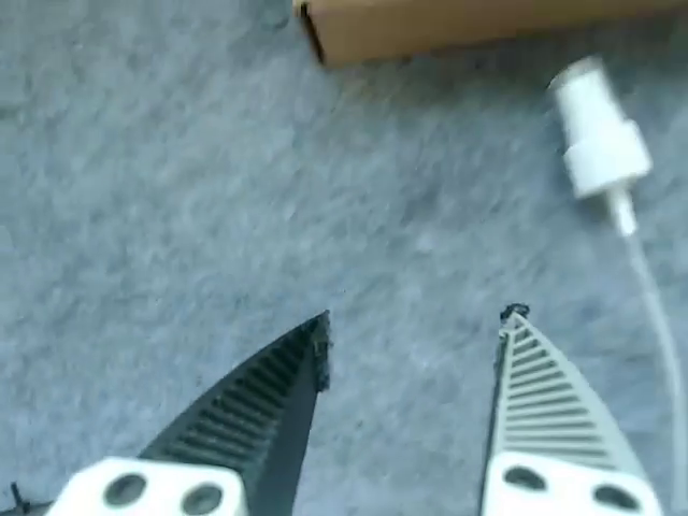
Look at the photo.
Operator: What's the as-the-crow-flies distance from pixel 404,341 to the box wall seen at 452,20?
[1] 2.2 inches
[2] 4.5 inches
Robot: [2] 4.5 inches
Operator: What's the as-the-crow-flies distance from pixel 533,247 to pixel 127,389?
[1] 4.1 inches
[2] 6.6 inches
Robot: [2] 6.6 inches
Operator: What's the as-the-crow-flies distance from pixel 339,362 to pixel 262,415?
[1] 10.3 inches
[2] 6.1 inches
[3] 3.6 inches
Robot: [3] 3.6 inches
Operator: What's the as-the-crow-flies distance from pixel 327,241 to pixel 569,56?
[1] 4.4 inches
[2] 2.2 inches
[3] 1.1 inches
[4] 8.9 inches
Robot: [1] 4.4 inches
